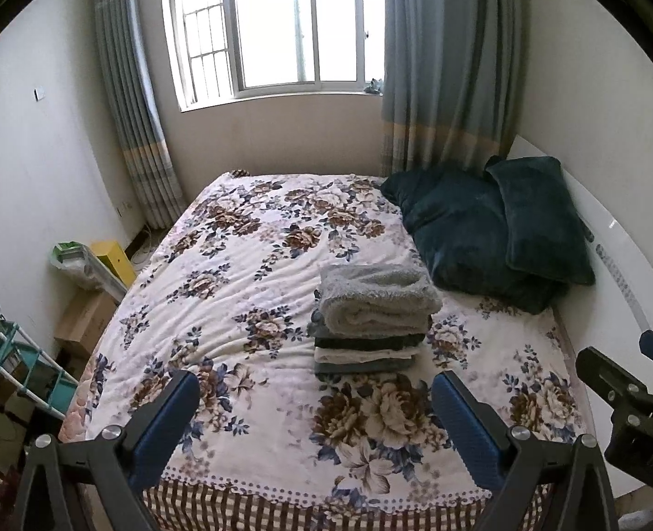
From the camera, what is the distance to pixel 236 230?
1266 millimetres

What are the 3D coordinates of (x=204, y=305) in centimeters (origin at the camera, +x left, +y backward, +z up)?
(42.5, -92.5, -13.7)

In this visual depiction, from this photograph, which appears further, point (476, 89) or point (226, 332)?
point (476, 89)

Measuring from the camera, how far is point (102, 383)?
68.3 centimetres

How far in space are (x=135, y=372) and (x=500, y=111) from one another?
2171 mm

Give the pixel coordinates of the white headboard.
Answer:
[626,271]

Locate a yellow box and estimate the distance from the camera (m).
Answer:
(114, 257), 1.478 m

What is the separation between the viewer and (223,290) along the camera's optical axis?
0.983 metres

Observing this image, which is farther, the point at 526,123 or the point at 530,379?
the point at 526,123

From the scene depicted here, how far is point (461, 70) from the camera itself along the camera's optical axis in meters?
1.234

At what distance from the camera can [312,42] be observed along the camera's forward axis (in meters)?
1.389

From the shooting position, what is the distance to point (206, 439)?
581mm

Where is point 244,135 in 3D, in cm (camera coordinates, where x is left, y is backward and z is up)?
(55.0, -177.4, 91.0)

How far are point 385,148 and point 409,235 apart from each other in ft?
2.449

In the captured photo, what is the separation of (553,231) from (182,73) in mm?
2376

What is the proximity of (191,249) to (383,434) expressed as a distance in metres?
1.073

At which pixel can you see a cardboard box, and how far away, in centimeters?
[86,317], 120.3 centimeters

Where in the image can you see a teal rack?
[21,368]

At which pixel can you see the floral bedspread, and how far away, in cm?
(243,271), 105.3 cm

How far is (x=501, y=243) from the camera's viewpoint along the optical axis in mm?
894

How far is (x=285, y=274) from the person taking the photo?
3.415ft

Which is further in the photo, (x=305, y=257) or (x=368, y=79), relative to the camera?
(x=368, y=79)
